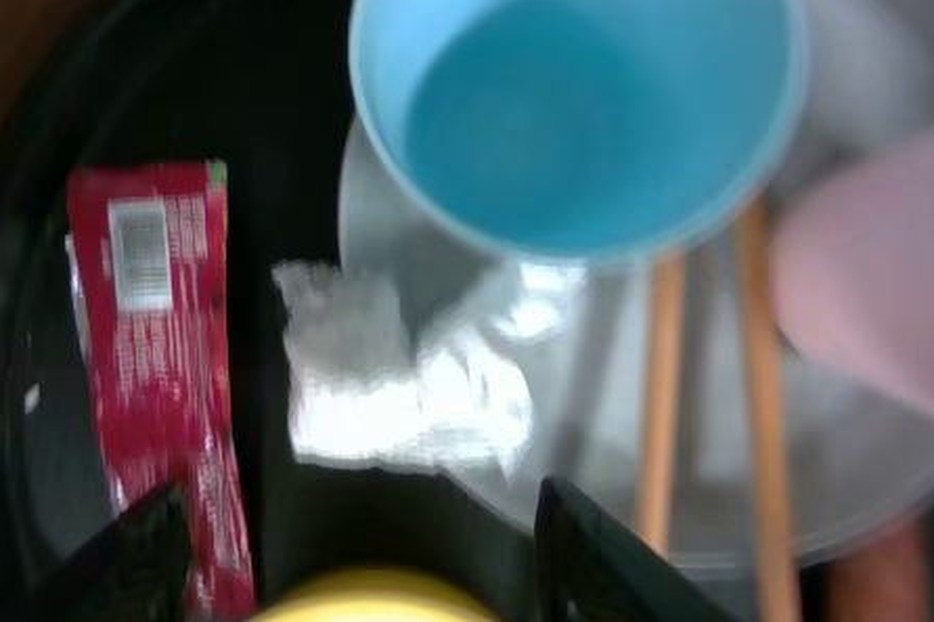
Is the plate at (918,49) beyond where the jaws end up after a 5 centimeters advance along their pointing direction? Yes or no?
yes
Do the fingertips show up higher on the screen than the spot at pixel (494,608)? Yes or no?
yes
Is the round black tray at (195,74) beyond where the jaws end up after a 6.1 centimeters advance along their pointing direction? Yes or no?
yes
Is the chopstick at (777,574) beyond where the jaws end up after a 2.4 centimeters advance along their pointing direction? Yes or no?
yes
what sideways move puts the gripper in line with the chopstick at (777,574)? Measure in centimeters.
10.9 centimeters right
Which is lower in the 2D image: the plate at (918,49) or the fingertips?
the fingertips
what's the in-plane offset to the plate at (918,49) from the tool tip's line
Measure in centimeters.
15.3 centimeters right / 4.6 centimeters up
